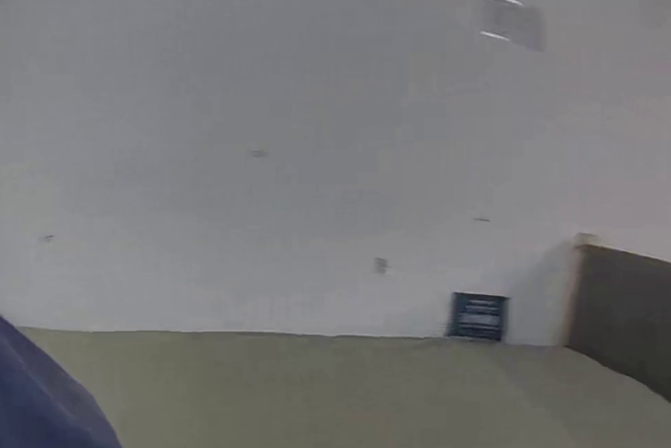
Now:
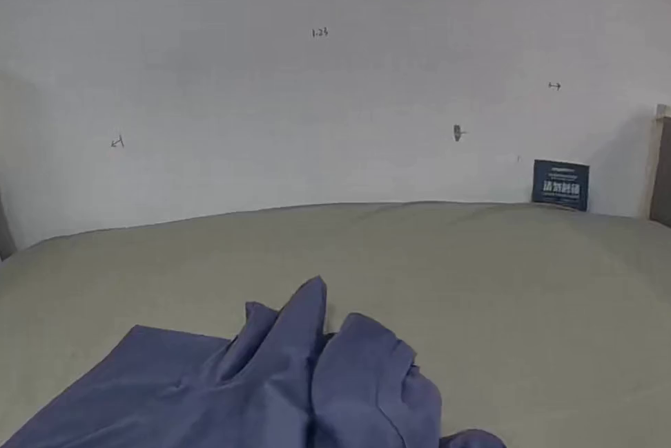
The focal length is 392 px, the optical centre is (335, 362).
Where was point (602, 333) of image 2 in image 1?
out of view
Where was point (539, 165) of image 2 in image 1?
[458, 298]
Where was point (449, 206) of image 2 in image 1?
[368, 342]
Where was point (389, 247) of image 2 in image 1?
[303, 393]
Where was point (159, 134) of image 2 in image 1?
[90, 237]
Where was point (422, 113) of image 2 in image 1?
[348, 245]
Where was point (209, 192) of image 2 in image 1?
[132, 306]
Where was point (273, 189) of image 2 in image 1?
[195, 311]
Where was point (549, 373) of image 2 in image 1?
out of view
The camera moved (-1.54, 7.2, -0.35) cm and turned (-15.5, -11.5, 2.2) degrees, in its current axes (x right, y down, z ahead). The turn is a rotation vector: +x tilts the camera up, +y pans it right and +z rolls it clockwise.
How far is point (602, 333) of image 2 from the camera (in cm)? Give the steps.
Match in image 1: out of view, so can't triangulate
Estimated depth: about 40.9 cm
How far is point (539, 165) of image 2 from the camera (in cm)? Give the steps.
Match in image 1: (458, 298)
Lens distortion: too large to triangulate
Estimated depth: about 90.0 cm
